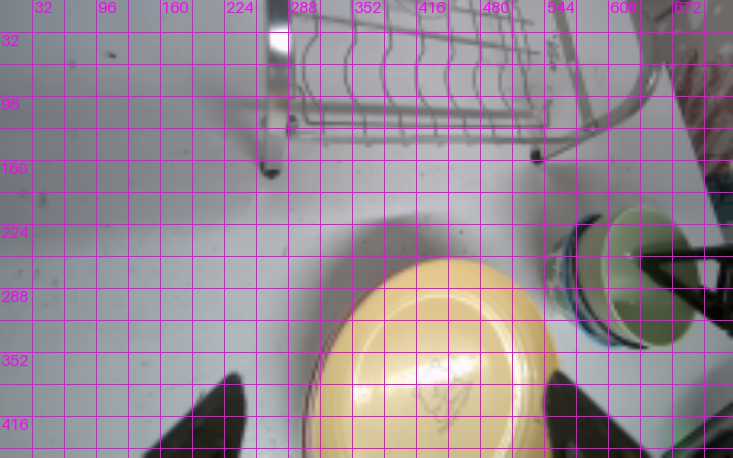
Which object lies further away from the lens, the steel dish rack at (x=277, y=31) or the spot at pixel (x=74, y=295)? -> The spot at pixel (x=74, y=295).
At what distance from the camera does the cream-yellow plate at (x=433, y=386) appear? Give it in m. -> 0.277 metres.
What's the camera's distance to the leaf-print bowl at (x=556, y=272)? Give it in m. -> 0.326 metres.
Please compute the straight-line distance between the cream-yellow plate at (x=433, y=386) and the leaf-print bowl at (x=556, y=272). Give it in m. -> 0.161 metres.
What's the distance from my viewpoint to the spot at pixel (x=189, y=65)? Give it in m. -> 0.283 metres.
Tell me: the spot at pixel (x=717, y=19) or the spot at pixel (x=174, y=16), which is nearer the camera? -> The spot at pixel (x=174, y=16).
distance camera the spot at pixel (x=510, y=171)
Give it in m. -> 0.379 metres.
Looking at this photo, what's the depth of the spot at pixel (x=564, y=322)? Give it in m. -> 0.372 metres.
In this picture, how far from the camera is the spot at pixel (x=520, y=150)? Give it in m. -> 0.389 metres.
